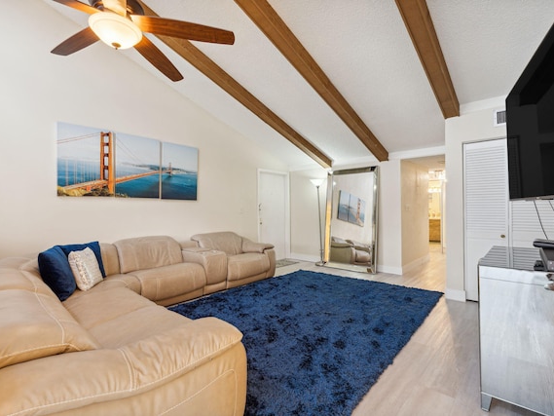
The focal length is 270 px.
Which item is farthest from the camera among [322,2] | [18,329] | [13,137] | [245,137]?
[245,137]

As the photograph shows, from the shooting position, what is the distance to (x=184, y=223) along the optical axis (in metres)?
4.36

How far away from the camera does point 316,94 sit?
3640 mm

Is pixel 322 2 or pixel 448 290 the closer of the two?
pixel 322 2

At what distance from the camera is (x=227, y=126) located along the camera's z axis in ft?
16.4

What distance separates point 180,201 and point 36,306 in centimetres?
321

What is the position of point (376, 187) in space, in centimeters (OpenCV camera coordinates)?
(181, -37, 483)

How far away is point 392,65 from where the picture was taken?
292 centimetres

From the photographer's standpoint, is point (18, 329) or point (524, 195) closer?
point (18, 329)

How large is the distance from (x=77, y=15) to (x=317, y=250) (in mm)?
5202

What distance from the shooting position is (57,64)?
323 centimetres

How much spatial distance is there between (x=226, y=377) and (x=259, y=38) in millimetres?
3182

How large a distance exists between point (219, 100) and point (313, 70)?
1.82 metres

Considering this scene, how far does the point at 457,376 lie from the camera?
182 centimetres

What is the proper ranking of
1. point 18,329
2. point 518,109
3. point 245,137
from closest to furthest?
point 18,329
point 518,109
point 245,137

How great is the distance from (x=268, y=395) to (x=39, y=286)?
1522 millimetres

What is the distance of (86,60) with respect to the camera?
11.3 ft

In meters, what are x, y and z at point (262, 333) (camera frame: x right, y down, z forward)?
(-0.13, 1.14, 2.45)

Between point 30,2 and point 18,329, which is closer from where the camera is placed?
point 18,329

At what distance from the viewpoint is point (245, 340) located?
2.32 metres

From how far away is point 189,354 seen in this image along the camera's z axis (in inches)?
41.1

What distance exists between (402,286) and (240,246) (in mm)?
2620

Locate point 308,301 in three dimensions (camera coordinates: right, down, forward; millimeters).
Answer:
(384, 1141, 3278)
